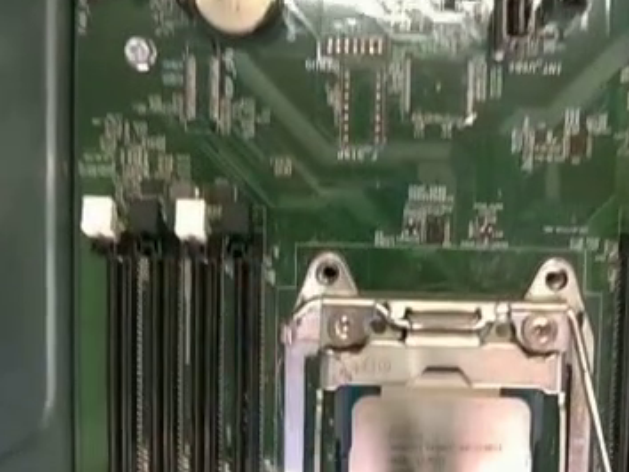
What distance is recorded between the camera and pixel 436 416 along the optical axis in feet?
0.542

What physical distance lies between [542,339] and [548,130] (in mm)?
52

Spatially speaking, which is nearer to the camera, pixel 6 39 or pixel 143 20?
pixel 6 39

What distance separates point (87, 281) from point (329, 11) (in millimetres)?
89

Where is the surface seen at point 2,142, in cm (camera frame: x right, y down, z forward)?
(-6.5, -2.0, 15.7)

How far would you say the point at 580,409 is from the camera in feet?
0.552

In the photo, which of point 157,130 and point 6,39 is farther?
point 157,130

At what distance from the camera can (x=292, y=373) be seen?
0.175 meters

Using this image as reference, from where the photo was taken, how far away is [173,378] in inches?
6.98

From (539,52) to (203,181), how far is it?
0.089 meters

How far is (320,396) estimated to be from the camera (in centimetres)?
17.2

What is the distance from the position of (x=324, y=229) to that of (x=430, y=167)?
0.100 feet

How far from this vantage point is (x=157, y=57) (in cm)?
17.9

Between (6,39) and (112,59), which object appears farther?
(112,59)

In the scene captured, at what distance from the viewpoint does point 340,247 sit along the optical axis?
0.176m

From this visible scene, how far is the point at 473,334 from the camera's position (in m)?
0.166

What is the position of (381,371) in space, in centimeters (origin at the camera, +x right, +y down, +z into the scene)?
(1.6, 3.3, 16.7)

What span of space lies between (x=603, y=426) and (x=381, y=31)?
4.45 inches

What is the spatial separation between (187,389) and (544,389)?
88 mm

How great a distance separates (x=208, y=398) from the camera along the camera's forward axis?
17.7cm

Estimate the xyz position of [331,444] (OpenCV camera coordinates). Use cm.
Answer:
(0.4, 5.1, 17.1)
